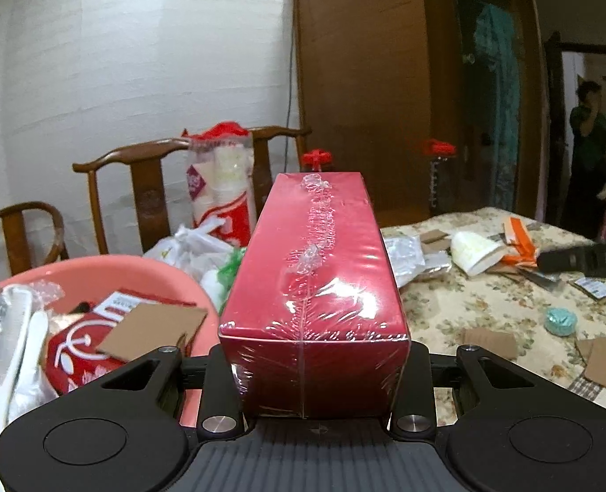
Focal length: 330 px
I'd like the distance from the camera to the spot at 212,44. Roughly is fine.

4ft.

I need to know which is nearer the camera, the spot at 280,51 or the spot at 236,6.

The spot at 236,6.

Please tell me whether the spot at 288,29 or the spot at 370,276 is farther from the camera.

The spot at 288,29.

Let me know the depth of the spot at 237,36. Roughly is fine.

4ft.

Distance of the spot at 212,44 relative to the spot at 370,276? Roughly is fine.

5ft.

